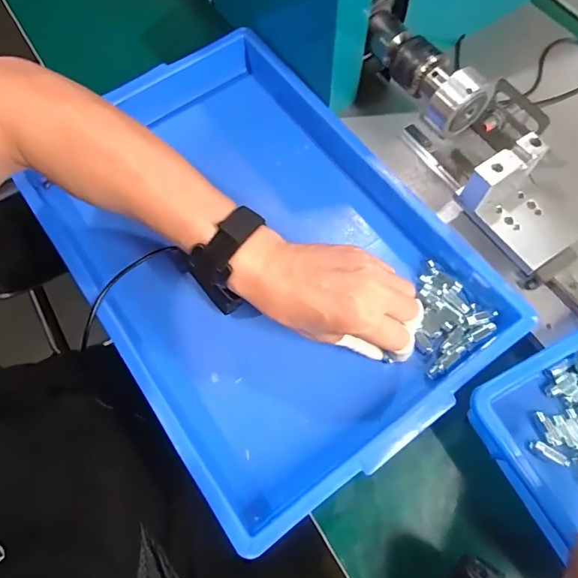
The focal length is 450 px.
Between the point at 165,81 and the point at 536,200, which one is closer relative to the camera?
the point at 536,200

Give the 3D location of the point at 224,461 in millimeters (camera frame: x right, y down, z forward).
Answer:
(-52, 140, 370)

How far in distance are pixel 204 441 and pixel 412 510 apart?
0.174m

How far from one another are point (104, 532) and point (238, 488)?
101mm

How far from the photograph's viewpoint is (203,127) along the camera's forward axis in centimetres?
50.5

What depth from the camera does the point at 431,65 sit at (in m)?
0.377

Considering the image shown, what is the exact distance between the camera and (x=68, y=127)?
308 millimetres

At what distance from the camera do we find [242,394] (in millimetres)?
390

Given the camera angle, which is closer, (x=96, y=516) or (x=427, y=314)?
(x=96, y=516)

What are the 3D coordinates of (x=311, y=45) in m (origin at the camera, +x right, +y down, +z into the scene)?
(0.026, -0.274, 0.506)

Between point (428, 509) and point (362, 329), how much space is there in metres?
0.158

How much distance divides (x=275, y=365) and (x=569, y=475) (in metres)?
0.250

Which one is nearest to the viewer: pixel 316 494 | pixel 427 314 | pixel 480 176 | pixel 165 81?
pixel 316 494

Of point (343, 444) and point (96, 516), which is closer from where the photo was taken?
point (96, 516)

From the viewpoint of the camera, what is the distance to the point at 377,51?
0.411 metres

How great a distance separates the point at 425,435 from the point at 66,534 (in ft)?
0.898

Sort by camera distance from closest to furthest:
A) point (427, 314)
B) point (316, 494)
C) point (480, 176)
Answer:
point (316, 494)
point (480, 176)
point (427, 314)

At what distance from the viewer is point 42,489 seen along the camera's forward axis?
0.954ft

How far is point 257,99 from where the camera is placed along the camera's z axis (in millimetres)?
515

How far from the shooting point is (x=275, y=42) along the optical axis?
519 millimetres

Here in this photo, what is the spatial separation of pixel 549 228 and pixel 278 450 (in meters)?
0.289

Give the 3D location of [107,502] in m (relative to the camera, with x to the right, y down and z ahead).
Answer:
(-0.141, 0.166, 0.353)

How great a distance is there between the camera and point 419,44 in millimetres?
382
